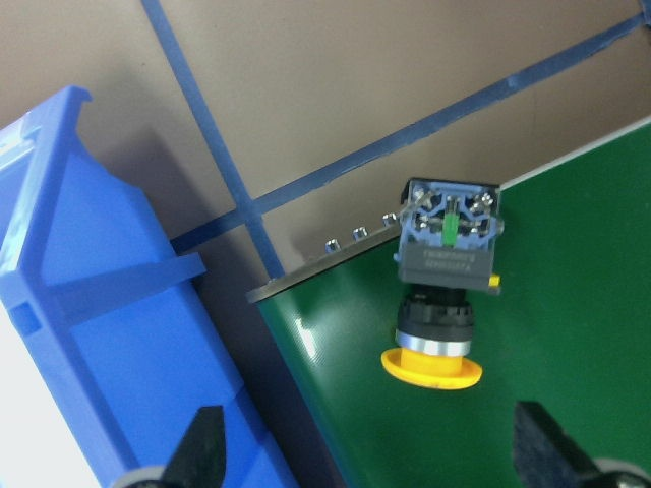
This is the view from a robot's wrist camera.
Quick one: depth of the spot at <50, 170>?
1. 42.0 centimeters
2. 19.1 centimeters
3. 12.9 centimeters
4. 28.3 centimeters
2.
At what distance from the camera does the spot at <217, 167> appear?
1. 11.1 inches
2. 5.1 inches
1.
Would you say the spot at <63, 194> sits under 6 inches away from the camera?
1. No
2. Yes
1.
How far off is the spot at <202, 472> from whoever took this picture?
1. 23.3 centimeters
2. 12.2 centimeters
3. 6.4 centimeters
2.
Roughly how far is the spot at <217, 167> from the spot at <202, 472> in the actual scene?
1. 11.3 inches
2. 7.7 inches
2.
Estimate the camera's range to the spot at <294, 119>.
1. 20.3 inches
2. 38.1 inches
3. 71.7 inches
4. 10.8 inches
4.
